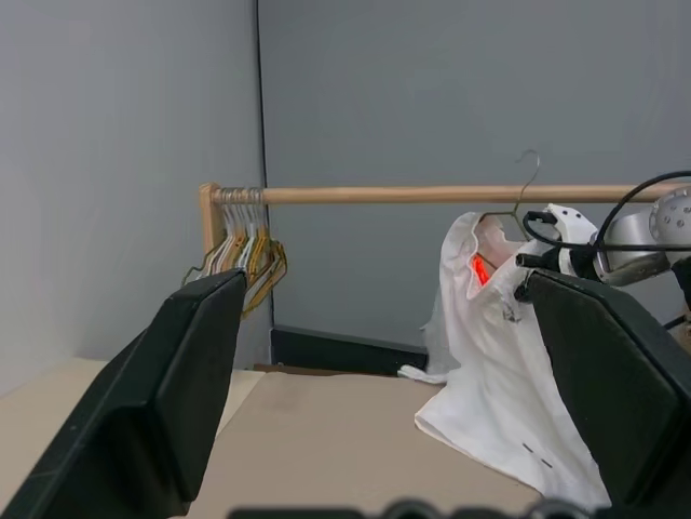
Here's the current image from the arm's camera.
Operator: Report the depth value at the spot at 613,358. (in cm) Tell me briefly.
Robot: Maybe 7.2 cm.
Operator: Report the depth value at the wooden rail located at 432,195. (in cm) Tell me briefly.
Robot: Maybe 65.2 cm.
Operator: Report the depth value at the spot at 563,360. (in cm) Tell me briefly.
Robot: Maybe 9.0 cm.
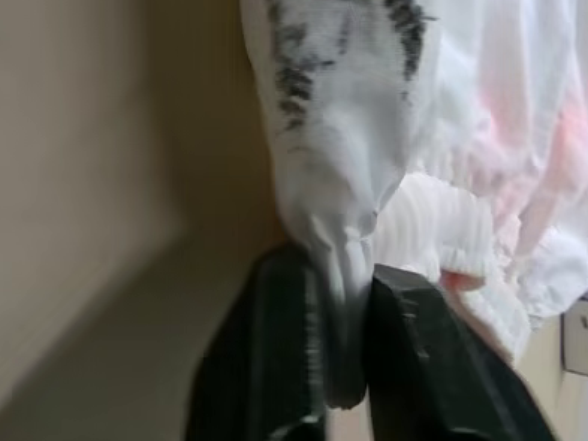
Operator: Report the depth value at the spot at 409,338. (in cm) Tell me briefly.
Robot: Maybe 7.0 cm.
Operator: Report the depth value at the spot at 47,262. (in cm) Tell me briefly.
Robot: Maybe 7.4 cm.
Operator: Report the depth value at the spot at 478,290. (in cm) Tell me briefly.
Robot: Maybe 17.8 cm.
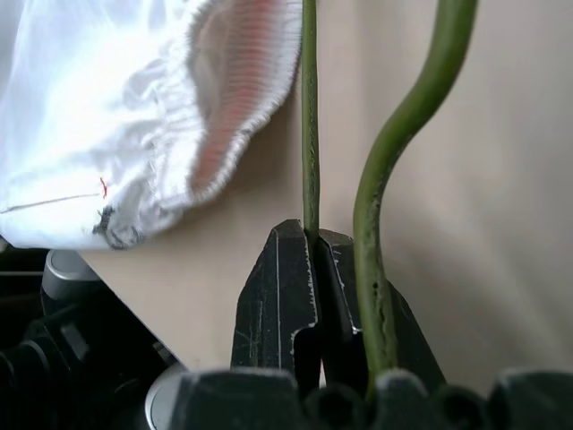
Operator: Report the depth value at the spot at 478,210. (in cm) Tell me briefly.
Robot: Maybe 9.1 cm.
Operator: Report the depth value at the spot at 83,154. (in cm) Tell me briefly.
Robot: Maybe 16.4 cm.
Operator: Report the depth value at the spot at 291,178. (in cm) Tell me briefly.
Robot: Maybe 11.3 cm.
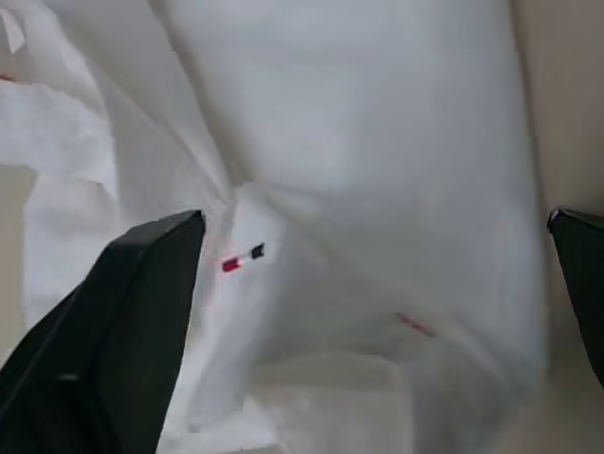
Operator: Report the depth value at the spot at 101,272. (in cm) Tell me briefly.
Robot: Maybe 7.2 cm.
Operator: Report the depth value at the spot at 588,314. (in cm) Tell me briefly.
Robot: Maybe 8.4 cm.
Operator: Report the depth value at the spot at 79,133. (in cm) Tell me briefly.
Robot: Maybe 15.8 cm.
